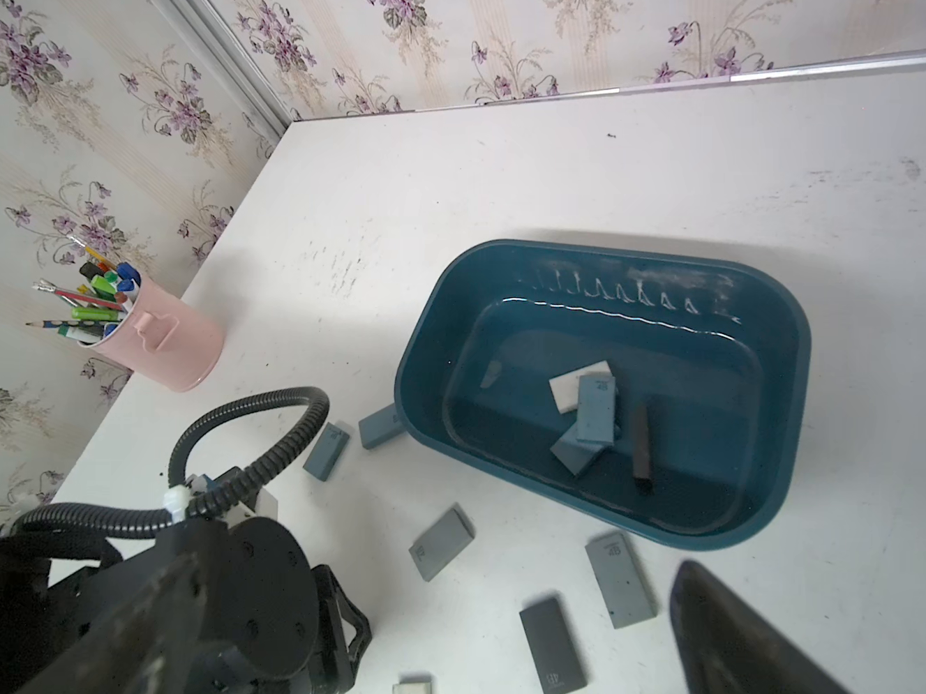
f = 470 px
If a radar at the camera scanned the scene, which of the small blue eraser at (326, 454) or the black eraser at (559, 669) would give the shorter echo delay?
The black eraser
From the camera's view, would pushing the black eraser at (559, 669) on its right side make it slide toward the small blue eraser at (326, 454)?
Yes
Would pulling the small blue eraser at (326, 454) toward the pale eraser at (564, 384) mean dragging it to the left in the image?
No
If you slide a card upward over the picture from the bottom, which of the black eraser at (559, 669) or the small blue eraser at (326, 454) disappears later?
The small blue eraser
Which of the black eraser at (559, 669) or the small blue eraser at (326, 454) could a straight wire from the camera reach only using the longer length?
The small blue eraser
